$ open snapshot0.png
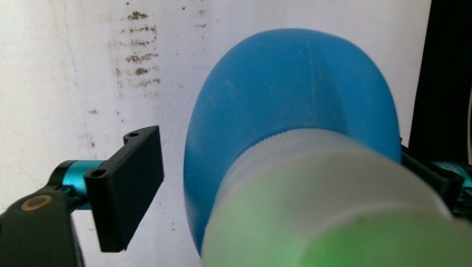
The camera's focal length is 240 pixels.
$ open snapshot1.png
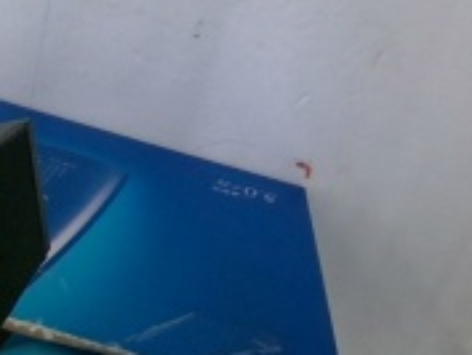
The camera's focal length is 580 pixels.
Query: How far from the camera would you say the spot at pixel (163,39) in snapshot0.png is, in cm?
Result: approximately 20.5 centimeters
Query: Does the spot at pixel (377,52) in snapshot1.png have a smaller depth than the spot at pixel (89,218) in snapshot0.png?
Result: no
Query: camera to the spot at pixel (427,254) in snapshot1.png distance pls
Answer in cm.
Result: approximately 34.0 centimeters
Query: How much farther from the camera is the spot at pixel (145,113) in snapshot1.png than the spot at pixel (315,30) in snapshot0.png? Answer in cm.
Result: 11.2 centimeters
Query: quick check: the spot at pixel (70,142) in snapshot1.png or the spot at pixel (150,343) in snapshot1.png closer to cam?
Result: the spot at pixel (150,343) in snapshot1.png
